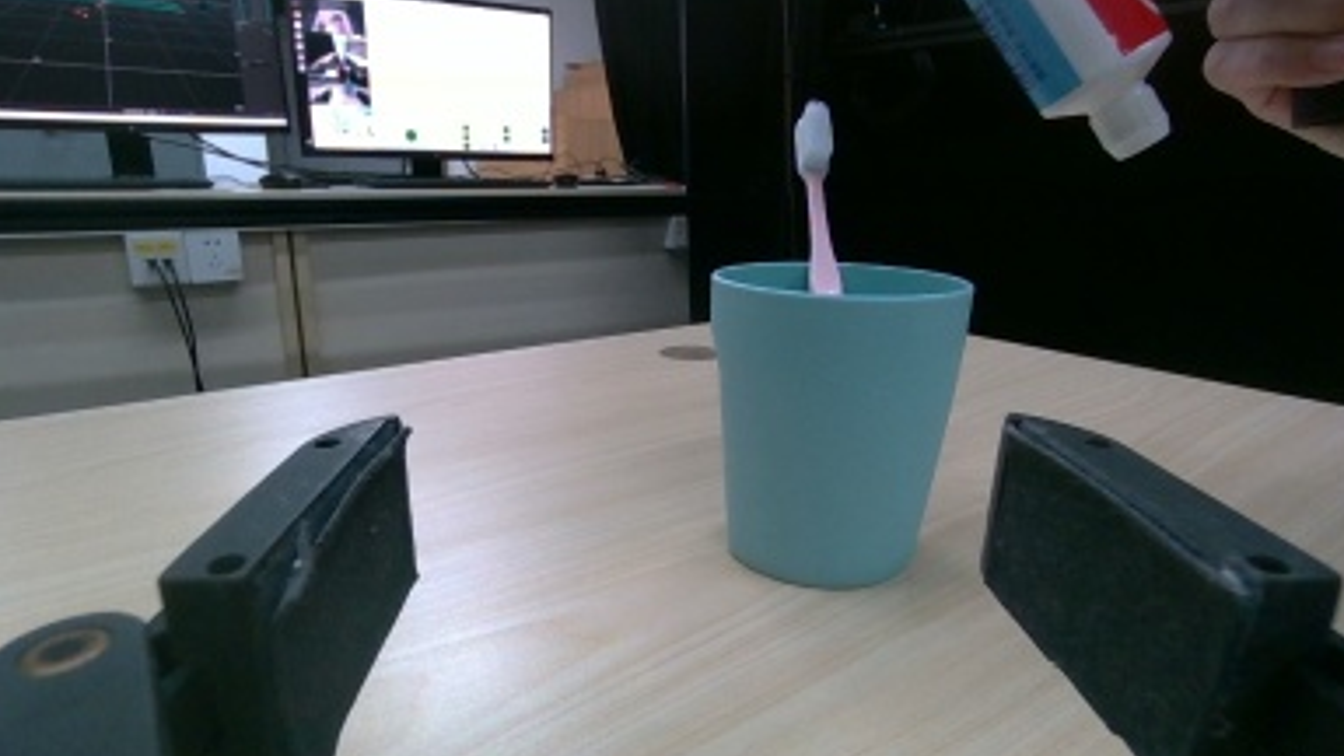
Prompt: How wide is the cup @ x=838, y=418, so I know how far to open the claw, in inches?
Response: 2.8 inches.

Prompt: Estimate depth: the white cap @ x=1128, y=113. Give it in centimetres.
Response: 23.3 centimetres.

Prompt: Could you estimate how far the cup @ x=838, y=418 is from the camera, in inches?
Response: 9.2 inches.

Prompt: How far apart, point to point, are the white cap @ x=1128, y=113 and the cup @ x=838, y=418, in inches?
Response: 5.1 inches.

